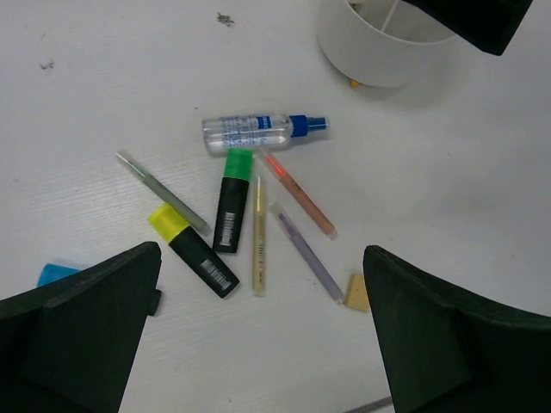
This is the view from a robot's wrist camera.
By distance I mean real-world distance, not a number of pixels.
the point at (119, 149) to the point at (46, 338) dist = 0.299 m
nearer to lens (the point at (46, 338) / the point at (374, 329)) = The point at (46, 338)
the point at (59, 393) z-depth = 0.082 m
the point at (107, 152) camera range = 0.338 m
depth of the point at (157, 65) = 0.365 m
